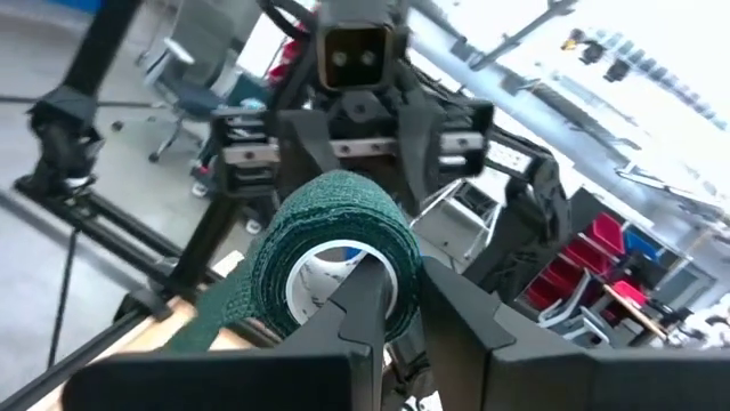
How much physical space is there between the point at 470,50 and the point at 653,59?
1831 millimetres

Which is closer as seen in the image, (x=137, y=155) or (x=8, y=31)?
(x=137, y=155)

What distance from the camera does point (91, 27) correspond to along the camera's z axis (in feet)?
1.54

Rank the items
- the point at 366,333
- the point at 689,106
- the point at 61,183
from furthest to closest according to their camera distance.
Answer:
the point at 689,106 > the point at 61,183 > the point at 366,333

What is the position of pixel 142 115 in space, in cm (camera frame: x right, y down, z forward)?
(-178.3, -73.2, 289.6)

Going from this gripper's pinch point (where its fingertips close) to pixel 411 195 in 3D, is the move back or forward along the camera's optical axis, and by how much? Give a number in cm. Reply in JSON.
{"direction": "forward", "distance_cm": 8.6}

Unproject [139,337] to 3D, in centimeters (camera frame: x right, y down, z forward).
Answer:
(-28.2, 16.1, 45.3)

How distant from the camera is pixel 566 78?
4.14m

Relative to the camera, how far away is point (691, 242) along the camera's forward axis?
426.8 centimetres

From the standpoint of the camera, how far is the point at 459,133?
0.26 metres

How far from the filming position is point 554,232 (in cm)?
46.5

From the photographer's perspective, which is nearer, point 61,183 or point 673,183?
point 61,183

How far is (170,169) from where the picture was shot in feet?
8.17

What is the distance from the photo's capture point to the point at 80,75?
19.29 inches

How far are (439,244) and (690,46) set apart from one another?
296.9cm

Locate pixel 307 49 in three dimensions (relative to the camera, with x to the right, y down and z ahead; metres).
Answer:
(-0.071, -0.189, 0.439)

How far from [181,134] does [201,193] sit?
73.5 cm

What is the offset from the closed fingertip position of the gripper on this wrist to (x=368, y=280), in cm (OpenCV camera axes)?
(-1.0, -0.2, -2.4)

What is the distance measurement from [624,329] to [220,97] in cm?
405.4

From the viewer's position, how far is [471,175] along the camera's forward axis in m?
0.27

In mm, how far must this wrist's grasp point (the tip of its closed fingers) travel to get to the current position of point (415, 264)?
13

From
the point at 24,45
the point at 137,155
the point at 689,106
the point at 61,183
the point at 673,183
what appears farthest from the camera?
the point at 673,183

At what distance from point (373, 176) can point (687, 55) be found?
165.75 inches

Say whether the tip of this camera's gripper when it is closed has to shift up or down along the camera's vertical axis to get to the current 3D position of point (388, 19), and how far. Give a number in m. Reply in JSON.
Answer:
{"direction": "up", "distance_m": 0.132}

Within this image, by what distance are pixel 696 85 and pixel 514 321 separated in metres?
4.59

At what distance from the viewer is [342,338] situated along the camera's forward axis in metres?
0.06

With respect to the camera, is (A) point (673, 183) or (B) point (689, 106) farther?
(A) point (673, 183)
